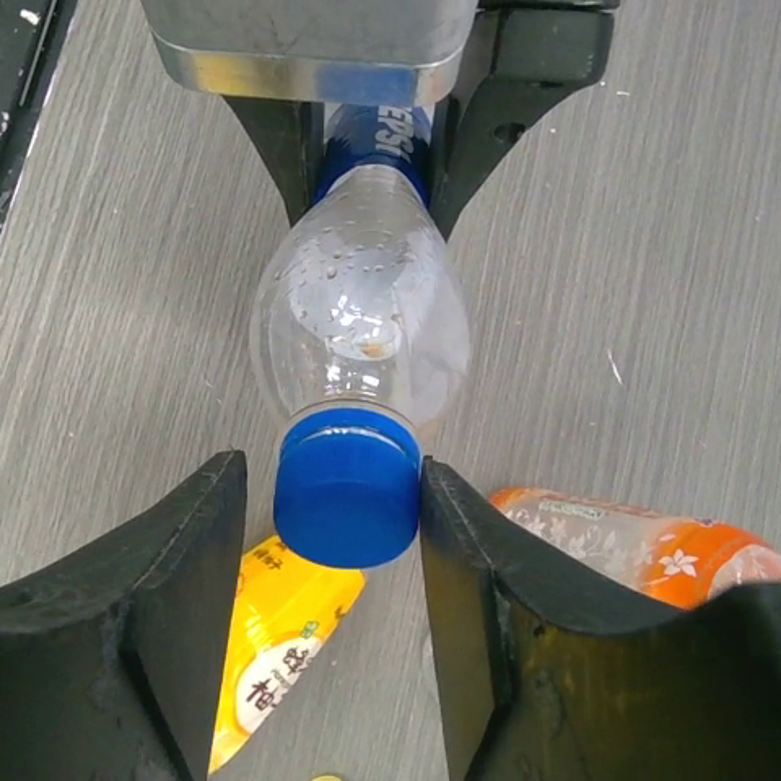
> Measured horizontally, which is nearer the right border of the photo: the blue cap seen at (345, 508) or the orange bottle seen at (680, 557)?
The orange bottle
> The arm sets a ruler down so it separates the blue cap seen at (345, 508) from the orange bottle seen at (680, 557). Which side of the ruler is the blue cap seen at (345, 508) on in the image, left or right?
Left
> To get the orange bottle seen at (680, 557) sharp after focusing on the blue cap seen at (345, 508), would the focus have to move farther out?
Yes
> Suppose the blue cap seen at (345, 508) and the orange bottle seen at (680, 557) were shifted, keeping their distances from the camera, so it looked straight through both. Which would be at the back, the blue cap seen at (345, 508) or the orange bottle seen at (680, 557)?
The orange bottle
